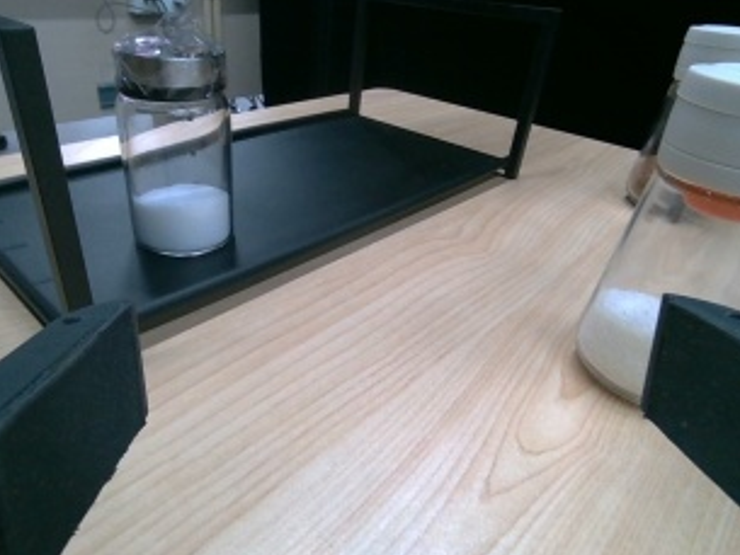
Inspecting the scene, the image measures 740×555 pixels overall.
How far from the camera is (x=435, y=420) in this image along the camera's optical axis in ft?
0.713

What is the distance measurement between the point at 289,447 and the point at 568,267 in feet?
0.770

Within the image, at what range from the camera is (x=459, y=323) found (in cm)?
28.1

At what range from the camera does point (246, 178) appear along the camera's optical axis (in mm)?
409

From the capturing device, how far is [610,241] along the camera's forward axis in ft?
1.304

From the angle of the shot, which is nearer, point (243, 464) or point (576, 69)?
point (243, 464)

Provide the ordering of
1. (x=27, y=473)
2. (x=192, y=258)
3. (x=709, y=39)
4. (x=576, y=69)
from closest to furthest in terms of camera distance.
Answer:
(x=27, y=473) → (x=192, y=258) → (x=709, y=39) → (x=576, y=69)

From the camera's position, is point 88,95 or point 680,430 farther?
point 88,95

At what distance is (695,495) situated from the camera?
19.9 cm

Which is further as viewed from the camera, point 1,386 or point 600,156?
point 600,156

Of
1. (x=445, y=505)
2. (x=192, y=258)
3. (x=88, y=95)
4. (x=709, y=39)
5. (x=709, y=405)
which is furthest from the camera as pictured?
(x=88, y=95)

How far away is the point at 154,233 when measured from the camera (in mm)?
284

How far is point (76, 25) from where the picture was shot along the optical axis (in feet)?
4.678

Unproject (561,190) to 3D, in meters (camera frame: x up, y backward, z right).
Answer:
(0.079, -0.490, 0.173)

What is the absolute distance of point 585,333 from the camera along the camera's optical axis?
0.250m

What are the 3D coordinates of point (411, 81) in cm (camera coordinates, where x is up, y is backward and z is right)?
(42.5, -115.2, 8.7)

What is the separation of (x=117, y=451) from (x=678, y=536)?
0.609 feet

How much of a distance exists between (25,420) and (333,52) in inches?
57.36

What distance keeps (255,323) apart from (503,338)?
0.126 m

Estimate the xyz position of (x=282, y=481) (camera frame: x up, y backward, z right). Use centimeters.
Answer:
(-7.2, -18.3, -3.1)

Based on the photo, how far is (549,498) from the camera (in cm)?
19.0

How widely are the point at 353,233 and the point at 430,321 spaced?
94 mm

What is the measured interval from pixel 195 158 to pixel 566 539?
0.232 m
